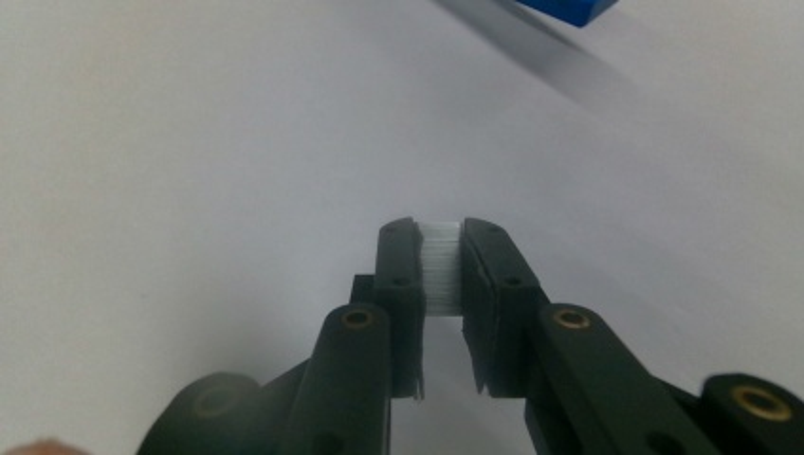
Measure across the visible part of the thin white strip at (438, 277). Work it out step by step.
Physical size ≈ 2.2 cm
Endpoints: (438, 222), (438, 315)
Size in pixels = 315 - 222 = 93 px
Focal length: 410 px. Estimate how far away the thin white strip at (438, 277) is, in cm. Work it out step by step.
Depth = focal length × physical size / size in pixels = 410 × 2.2 / 93 = 9.7 cm
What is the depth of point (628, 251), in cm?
14.0
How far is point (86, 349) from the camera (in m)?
0.14
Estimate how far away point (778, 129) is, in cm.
15.5
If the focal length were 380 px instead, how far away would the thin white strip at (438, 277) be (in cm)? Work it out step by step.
Depth = focal length × physical size / size in pixels = 380 × 2.2 / 93 = 9.0 cm
